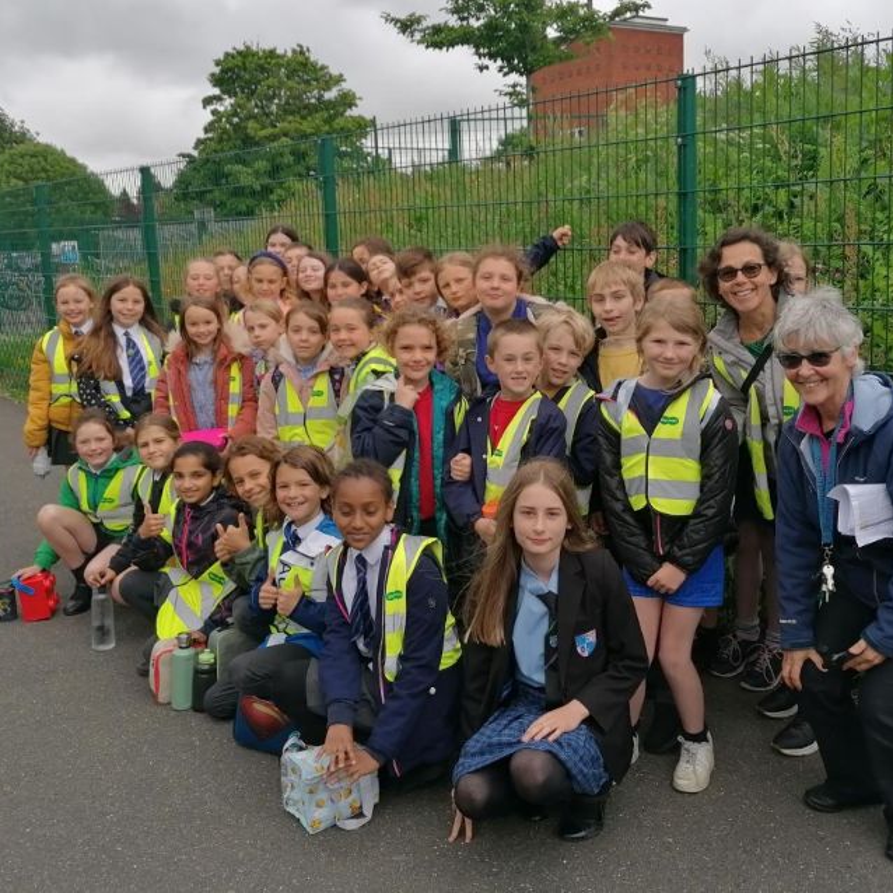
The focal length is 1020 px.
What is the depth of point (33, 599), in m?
5.25
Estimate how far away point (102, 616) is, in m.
4.89
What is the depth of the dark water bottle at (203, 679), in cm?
422.3
